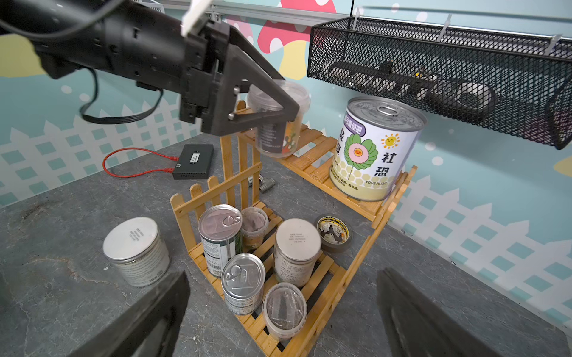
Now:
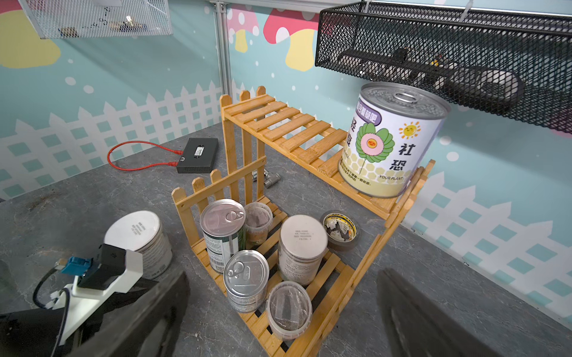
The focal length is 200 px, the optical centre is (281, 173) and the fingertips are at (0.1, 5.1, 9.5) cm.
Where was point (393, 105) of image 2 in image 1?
[376, 118]
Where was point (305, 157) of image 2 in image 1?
[298, 164]
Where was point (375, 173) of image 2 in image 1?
[362, 179]
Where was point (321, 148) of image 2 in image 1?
[313, 155]
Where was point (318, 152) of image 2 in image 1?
[310, 159]
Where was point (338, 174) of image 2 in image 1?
[329, 180]
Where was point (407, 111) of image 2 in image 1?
[388, 124]
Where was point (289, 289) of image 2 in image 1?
[285, 290]
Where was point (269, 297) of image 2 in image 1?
[265, 299]
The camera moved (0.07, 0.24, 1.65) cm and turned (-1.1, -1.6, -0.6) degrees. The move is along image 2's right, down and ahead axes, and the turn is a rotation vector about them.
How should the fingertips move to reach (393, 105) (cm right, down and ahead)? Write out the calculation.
In image 1: (376, 118)
Lens distortion: small
With the camera's turn undone = (376, 118) rotated by (1.1, 1.6, 0.6) degrees = (384, 114)
Disparity in x = 384 - 393 = -9 px, too small to triangulate
Depth by eye ≈ 16.7 cm
Right of the camera ≈ 9.3 cm
Down from the camera ≈ -5.3 cm
Offset = (right, down, depth) - fingertips = (9.3, -5.3, 16.7) - (0.1, 5.1, 9.5) = (9.2, -10.4, 7.2) cm
Between the fingers? no
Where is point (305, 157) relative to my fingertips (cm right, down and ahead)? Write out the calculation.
In image 1: (298, 164)
Lens distortion: small
With the camera's turn undone = (298, 164) rotated by (1.1, 1.6, 0.6) degrees = (304, 160)
Disparity in y = 160 - 157 = 3 px, too small to triangulate
Depth by eye ≈ 25.0 cm
Right of the camera ≈ 3.0 cm
Down from the camera ≈ -1.8 cm
Offset = (right, down, depth) - fingertips = (3.0, -1.8, 25.0) - (0.1, 5.1, 9.5) = (2.9, -6.9, 15.5) cm
Between the fingers? no
